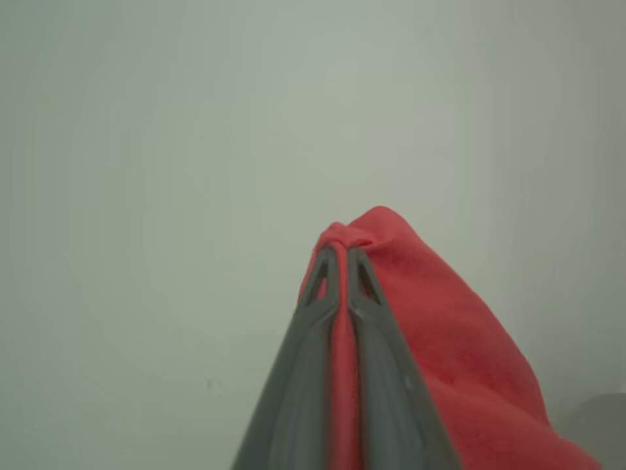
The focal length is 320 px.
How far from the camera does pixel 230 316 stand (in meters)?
0.434

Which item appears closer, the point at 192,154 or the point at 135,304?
the point at 135,304

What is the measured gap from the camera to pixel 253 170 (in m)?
0.457

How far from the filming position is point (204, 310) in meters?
0.423

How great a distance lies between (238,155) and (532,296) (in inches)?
26.51

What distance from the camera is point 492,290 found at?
2.024 feet

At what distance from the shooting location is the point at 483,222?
613 millimetres

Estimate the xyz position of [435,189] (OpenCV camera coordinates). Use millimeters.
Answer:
(225, -84, 571)

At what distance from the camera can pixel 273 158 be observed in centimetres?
46.8

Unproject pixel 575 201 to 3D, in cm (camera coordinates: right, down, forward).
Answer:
(64.1, -8.3, 72.3)

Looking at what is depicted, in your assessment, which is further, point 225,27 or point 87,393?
point 225,27

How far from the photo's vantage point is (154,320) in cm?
40.1

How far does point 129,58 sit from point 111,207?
0.190 metres

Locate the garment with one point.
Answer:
[433, 326]

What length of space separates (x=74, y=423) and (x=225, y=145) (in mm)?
392

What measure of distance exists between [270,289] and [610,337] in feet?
3.053

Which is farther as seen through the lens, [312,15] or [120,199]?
[312,15]

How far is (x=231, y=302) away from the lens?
435mm
